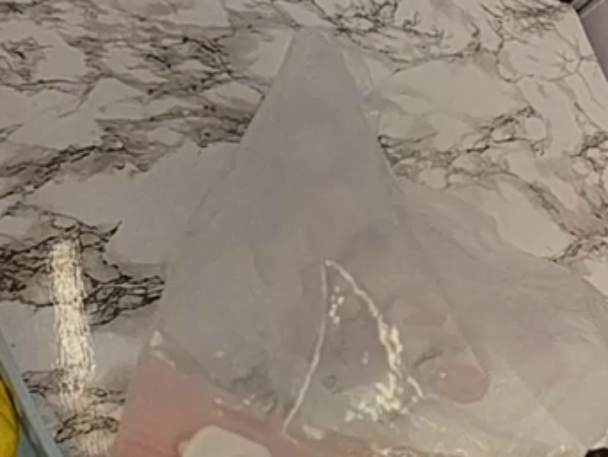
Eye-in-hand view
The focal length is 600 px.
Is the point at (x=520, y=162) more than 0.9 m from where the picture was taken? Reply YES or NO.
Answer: NO.
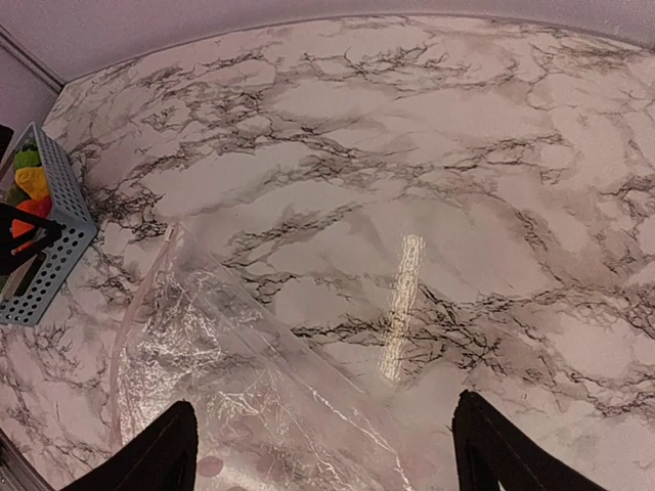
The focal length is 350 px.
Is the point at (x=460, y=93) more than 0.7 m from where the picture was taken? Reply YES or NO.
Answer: NO.
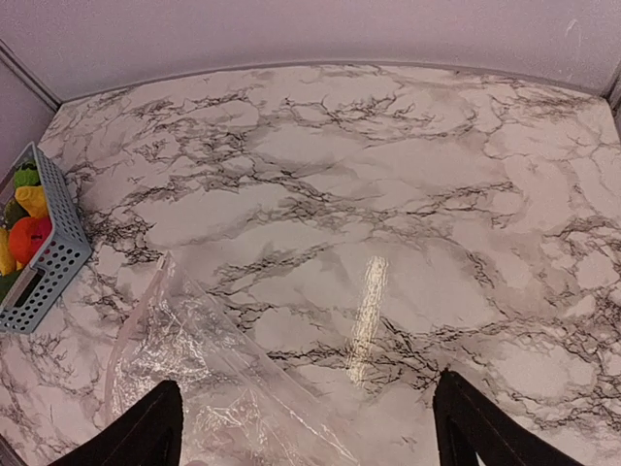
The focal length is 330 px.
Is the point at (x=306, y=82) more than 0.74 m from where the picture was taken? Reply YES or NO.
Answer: NO.
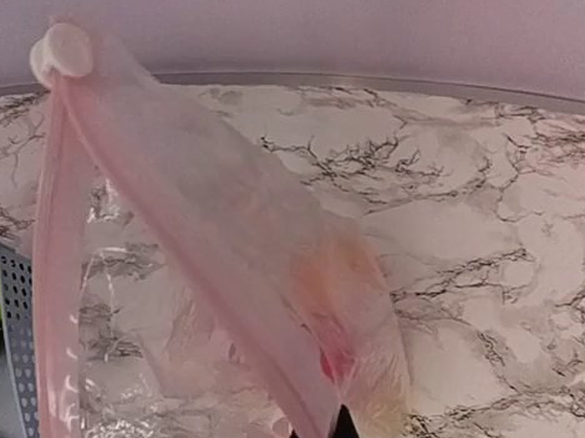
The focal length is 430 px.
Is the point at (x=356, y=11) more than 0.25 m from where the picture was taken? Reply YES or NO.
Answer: YES.
